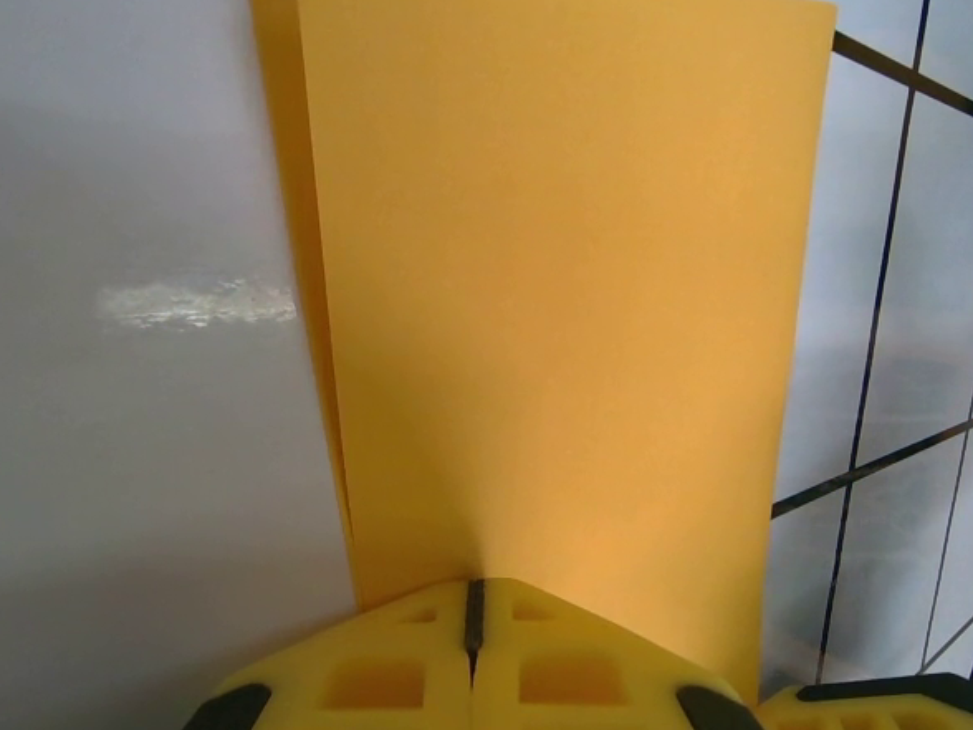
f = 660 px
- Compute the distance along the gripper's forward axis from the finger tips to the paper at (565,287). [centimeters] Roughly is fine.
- 2 centimeters in the pointing direction.
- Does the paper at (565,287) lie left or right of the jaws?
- Confirmed: right.
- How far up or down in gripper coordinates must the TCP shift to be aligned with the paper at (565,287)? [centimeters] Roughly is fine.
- It's 4 centimeters up in the gripper's frame.
